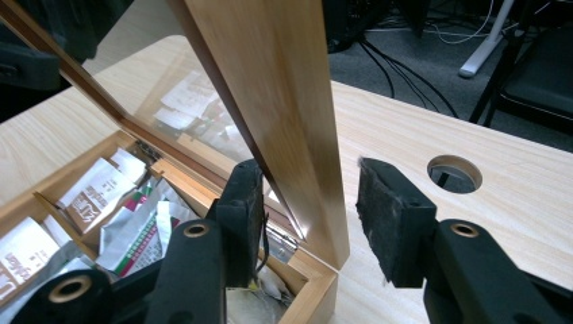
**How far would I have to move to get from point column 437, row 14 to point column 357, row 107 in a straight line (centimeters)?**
191.5 centimeters

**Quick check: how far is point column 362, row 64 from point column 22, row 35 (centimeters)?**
157.0 centimeters

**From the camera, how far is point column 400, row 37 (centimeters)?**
172.5 centimeters

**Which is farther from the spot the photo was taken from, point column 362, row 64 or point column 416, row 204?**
point column 362, row 64

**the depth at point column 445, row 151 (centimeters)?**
31.1 centimeters

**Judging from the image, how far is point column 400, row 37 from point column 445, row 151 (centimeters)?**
166.9 centimeters

